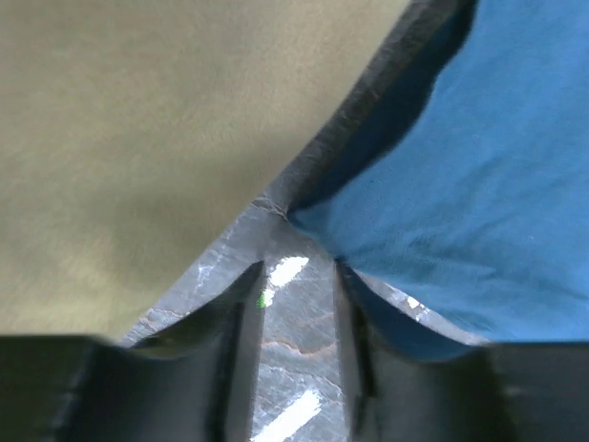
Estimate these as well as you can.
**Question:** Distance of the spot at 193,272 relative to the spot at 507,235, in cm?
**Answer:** 13 cm.

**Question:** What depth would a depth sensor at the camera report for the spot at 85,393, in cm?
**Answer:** 5 cm.

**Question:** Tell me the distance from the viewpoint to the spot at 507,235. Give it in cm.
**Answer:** 16 cm.

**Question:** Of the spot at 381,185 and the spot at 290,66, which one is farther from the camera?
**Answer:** The spot at 381,185.

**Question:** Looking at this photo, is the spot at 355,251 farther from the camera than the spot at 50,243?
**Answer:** Yes.

